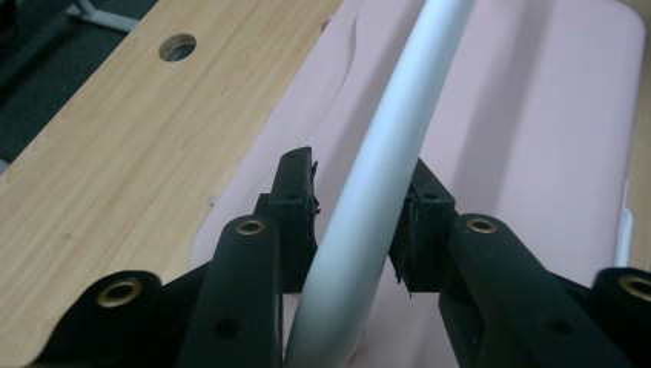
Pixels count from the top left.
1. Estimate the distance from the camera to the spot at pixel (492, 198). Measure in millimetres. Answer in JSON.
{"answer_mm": 180}
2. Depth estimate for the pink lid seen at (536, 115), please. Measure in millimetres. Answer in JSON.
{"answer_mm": 196}
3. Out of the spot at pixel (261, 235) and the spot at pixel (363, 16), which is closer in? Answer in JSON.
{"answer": "spot at pixel (261, 235)"}
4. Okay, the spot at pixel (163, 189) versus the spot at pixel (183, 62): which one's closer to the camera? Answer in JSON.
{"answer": "spot at pixel (163, 189)"}
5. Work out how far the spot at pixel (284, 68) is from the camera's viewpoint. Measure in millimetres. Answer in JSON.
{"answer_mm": 383}
